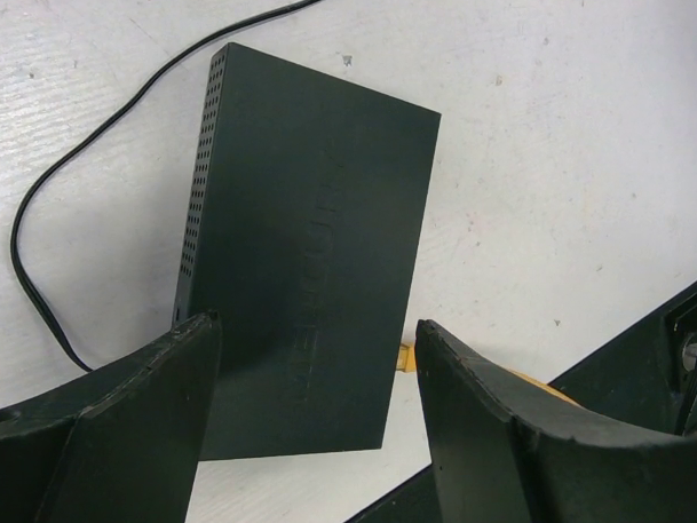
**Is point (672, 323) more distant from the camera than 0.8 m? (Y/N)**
N

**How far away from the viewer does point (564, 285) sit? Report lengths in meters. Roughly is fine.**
0.32 m or so.

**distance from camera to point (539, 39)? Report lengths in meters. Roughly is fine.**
I'd estimate 0.28 m.

